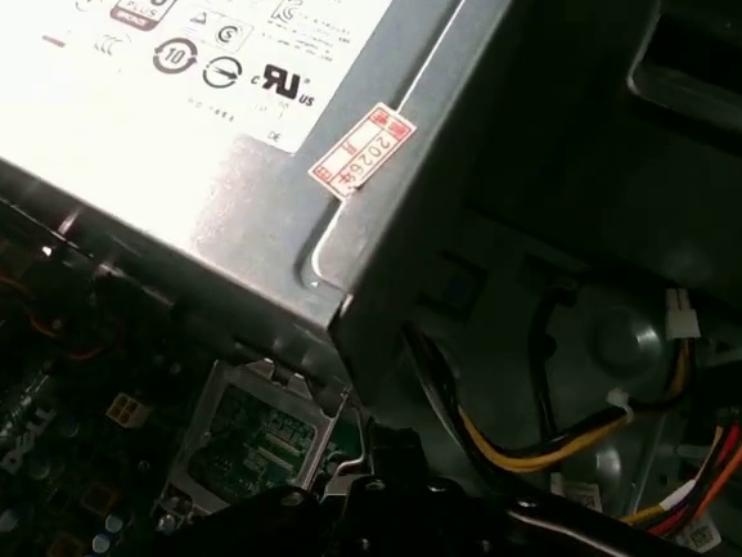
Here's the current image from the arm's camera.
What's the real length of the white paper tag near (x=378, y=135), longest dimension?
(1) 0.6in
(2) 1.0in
1

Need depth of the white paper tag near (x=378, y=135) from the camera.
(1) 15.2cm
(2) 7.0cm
2

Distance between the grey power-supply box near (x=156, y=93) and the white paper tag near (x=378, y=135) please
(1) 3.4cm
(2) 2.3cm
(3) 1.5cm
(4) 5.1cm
1

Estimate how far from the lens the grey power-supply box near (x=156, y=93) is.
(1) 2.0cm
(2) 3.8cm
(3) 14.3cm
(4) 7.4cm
4

